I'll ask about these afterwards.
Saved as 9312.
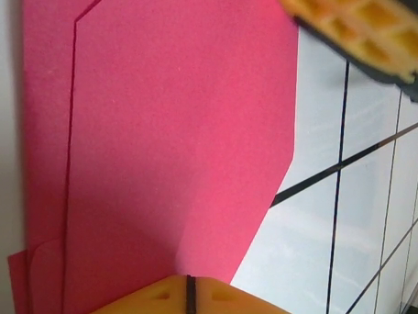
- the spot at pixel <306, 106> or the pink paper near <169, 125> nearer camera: the pink paper near <169, 125>
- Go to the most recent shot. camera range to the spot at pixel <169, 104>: 8.4 centimeters
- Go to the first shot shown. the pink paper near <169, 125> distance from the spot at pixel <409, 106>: 24.0 centimeters
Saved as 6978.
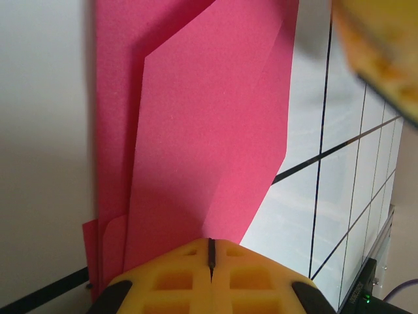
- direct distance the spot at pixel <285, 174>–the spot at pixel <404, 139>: 49.0 centimeters
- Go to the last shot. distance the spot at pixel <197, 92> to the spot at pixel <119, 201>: 4.0 centimeters
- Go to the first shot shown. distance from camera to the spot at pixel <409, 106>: 26.9 centimeters
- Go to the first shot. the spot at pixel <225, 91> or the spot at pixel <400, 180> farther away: the spot at pixel <400, 180>
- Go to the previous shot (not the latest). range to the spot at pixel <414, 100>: 12.3 centimeters
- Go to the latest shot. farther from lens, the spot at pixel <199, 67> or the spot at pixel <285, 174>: the spot at pixel <285, 174>
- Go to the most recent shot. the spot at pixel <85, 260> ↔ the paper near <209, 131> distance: 5.3 centimeters
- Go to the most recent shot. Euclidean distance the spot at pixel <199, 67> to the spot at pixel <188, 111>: 1.4 centimeters
